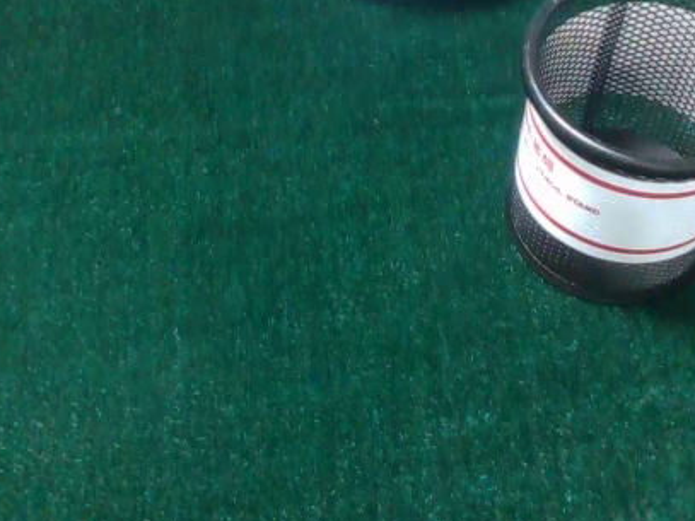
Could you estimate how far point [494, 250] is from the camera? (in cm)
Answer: The depth is 41.7 cm.
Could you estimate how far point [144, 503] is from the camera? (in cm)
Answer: The depth is 36.9 cm.
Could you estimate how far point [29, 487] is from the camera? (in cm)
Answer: The depth is 37.3 cm.
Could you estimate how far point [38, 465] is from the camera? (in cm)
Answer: The depth is 37.7 cm.
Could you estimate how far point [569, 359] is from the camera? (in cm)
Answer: The depth is 39.2 cm.
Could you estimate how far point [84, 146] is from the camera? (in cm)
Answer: The depth is 44.8 cm.
